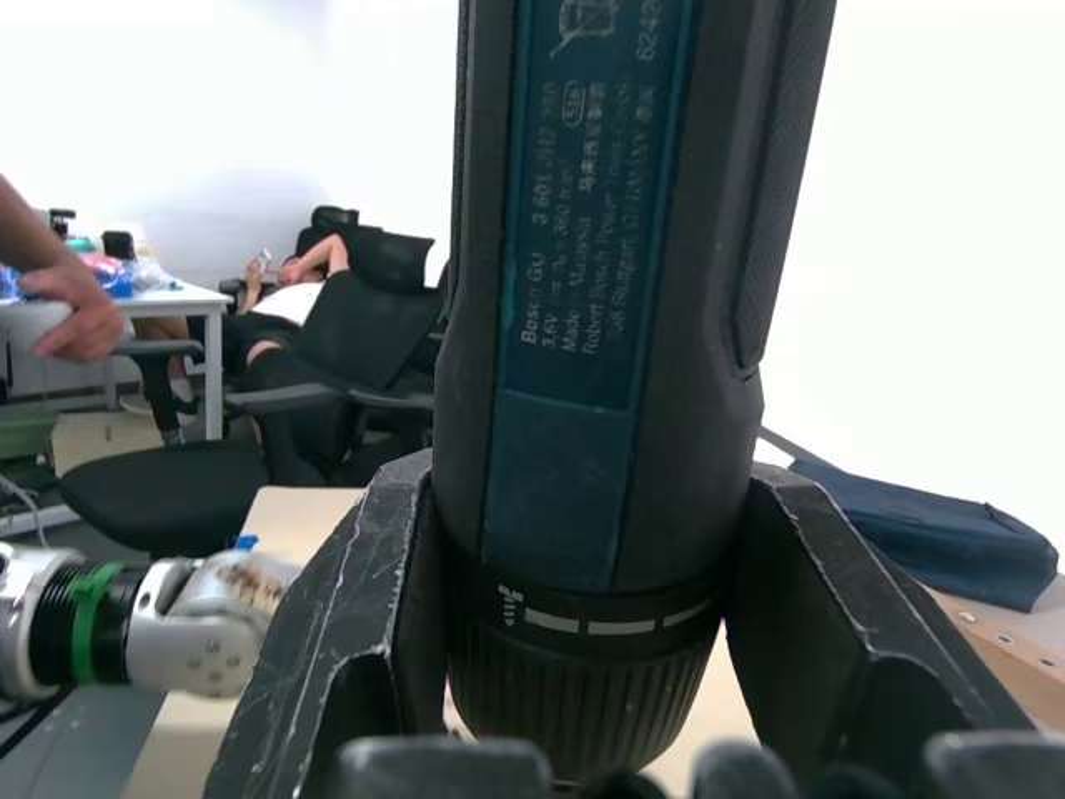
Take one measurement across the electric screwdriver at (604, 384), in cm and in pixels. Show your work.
Physical span ≈ 3.4 cm
Endpoints: (436, 373), (761, 395)
Span in the image = √((761 - 436)² + (395 - 373)²) = 326 px
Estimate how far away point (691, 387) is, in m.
0.062
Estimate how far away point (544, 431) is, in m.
0.064
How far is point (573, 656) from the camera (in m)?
0.072
